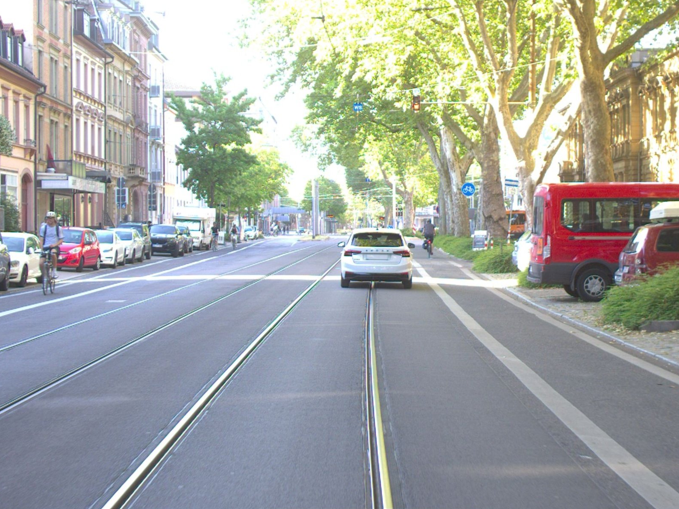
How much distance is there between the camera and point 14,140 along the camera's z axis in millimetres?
58213

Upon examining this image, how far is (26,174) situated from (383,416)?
58156mm

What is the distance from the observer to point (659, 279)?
24.1 metres

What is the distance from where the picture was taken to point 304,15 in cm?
6598

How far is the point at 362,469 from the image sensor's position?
29.9 ft

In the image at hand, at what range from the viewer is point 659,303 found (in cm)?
2224

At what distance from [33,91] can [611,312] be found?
47.2 m

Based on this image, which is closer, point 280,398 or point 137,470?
point 137,470

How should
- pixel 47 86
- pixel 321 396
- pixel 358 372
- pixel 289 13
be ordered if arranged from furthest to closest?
pixel 47 86 > pixel 289 13 > pixel 358 372 > pixel 321 396

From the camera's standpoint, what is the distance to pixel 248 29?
67962 mm

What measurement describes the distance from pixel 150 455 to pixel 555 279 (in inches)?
845

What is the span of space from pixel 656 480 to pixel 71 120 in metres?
72.2

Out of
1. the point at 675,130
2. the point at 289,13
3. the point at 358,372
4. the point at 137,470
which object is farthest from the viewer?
the point at 675,130

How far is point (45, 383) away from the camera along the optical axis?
14214 millimetres

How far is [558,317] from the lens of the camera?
1012 inches

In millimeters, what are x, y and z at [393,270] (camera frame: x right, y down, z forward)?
(1253, 381, 33883)

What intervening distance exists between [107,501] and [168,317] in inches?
626

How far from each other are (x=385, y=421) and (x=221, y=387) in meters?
2.55

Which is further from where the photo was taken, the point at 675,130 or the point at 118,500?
the point at 675,130

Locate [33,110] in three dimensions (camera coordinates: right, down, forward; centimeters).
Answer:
(-1443, -676, 6924)

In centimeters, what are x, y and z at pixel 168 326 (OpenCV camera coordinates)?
(-254, 106, 2177)

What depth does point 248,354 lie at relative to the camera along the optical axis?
55.9 ft

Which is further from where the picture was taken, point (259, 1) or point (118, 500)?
point (259, 1)
